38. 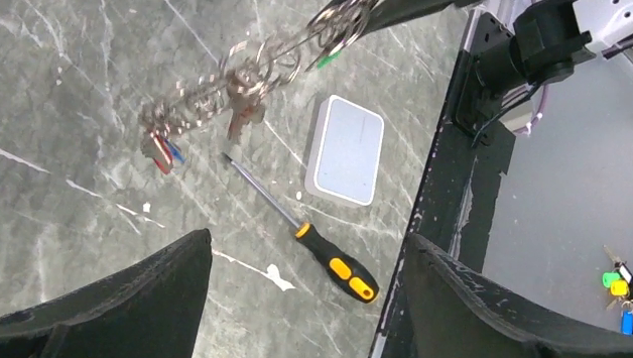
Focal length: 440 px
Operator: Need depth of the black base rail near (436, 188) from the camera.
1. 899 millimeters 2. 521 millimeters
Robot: 2
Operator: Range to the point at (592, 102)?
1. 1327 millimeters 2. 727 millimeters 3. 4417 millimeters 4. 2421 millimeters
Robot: 2
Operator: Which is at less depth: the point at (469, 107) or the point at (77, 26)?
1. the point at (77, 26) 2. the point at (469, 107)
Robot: 1
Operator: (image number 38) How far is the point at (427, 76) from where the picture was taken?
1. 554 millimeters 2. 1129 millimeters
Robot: 1
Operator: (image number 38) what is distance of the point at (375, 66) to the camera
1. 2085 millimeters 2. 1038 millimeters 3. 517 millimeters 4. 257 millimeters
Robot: 3
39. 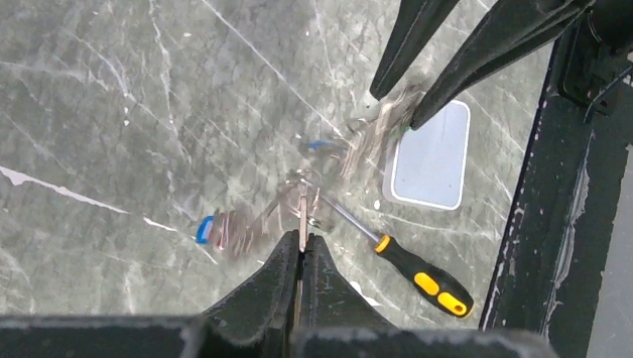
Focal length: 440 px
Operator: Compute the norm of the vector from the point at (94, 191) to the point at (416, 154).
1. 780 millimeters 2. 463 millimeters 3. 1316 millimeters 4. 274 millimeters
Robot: 4
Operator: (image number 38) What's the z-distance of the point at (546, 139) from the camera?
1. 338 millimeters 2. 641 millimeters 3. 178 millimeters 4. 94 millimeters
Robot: 2
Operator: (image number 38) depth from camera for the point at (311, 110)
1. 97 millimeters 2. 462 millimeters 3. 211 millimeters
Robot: 2
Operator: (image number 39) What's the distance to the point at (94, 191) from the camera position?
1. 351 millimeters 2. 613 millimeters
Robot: 1
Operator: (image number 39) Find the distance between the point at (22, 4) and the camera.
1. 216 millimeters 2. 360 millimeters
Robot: 2
